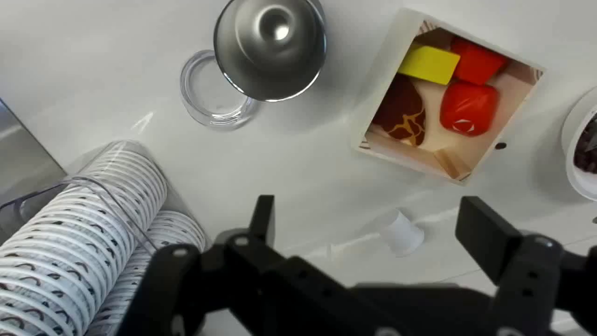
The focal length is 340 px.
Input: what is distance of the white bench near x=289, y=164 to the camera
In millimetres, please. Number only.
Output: 412
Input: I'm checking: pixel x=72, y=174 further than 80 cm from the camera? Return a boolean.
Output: false
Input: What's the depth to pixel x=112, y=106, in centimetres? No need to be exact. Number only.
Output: 37
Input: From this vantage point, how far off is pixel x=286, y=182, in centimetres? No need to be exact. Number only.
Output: 43
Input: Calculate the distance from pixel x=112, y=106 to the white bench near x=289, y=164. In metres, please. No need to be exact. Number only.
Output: 0.20
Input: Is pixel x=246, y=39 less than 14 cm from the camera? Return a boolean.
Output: false
